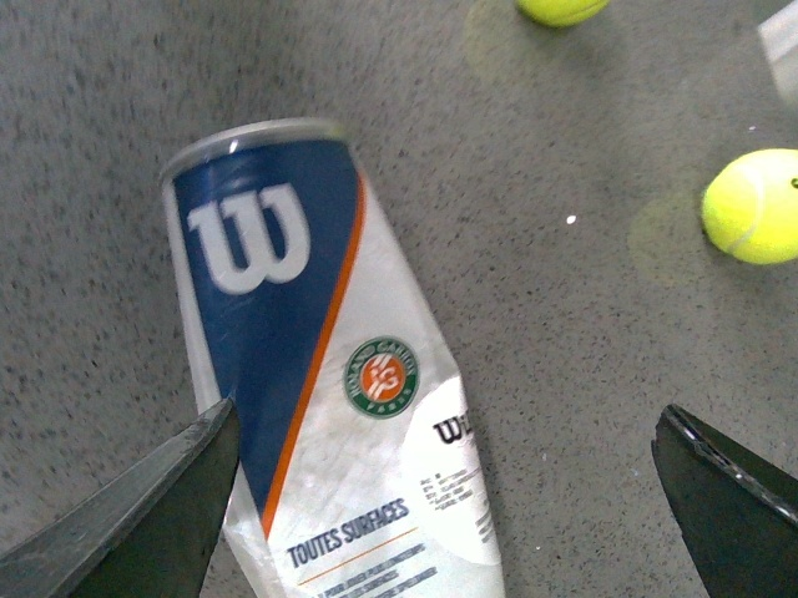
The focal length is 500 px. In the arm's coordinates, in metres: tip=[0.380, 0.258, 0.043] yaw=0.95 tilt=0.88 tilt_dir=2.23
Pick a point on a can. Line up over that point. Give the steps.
Can: at (358, 498)
Going straight down, the gripper lands at: (357, 431)
Offset right in the image ≈ 0.002 m
Offset up in the image ≈ -0.020 m
Image right, in the arm's axes = (cos(yaw), sin(yaw)) = (cos(0.95), sin(0.95)) = (0.582, 0.813)
Image up, in the arm's axes = (-sin(yaw), cos(yaw)) = (-0.813, 0.582)
Move = offset right · image right + offset up · image up = 0.002 · (0.582, 0.813) + (-0.020) · (-0.813, 0.582) = (0.017, -0.010) m
New position = tip + move = (0.380, 0.258) + (0.017, -0.010) = (0.397, 0.248) m
Distance to move = √(0.017² + (-0.010)²) = 0.01972 m
Already lined up (within 0.02 m)? 0.01972 < 0.02, so yes
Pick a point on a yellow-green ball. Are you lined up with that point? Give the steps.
Yellow-green ball: at (749, 208)
Going straight down, the gripper lands at: (357, 431)
Offset right in the image ≈ 0.233 m
Offset up in the image ≈ 0.133 m
Image right, in the arm's axes = (cos(yaw), sin(yaw)) = (cos(0.95), sin(0.95)) = (0.582, 0.813)
Image up, in the arm's axes = (-sin(yaw), cos(yaw)) = (-0.813, 0.582)
Move = offset right · image right + offset up · image up = 0.233 · (0.582, 0.813) + 0.133 · (-0.813, 0.582) = (0.027, 0.267) m
New position = tip + move = (0.380, 0.258) + (0.027, 0.267) = (0.407, 0.525) m
Distance to move = √(0.027² + 0.267²) = 0.268 m
Lined up (within 0.02 m)? 0.268 ≥ 0.02, so no
